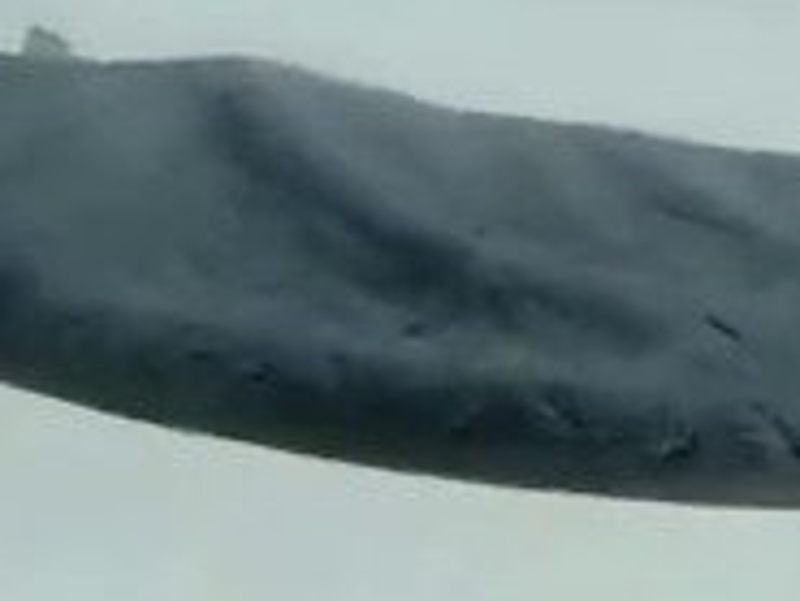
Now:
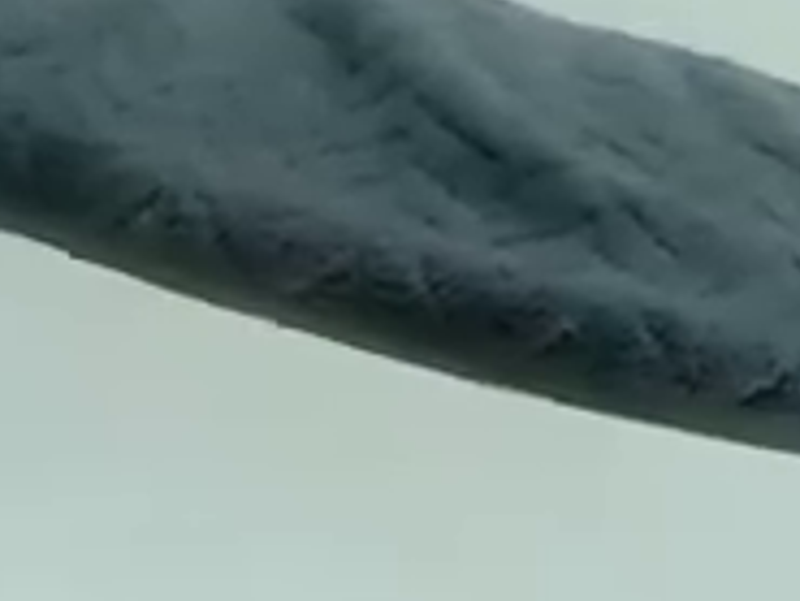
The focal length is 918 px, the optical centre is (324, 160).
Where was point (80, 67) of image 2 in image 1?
[4, 203]
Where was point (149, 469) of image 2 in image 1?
[84, 577]
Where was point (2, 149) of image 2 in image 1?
out of view
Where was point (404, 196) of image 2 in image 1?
[314, 301]
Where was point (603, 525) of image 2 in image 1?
[524, 595]
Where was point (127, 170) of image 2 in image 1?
[51, 300]
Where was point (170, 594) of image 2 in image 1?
out of view
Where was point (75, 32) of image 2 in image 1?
out of view
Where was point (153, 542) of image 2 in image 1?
out of view
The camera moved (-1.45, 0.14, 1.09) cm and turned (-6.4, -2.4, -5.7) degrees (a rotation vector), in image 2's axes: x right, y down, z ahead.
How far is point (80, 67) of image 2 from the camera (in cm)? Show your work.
In image 1: (4, 203)
Lens distortion: too large to triangulate
Depth by eye ≈ 26.1 cm
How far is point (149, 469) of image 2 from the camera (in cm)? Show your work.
In image 1: (84, 577)
Lens distortion: too large to triangulate
Depth by eye ≈ 16.0 cm
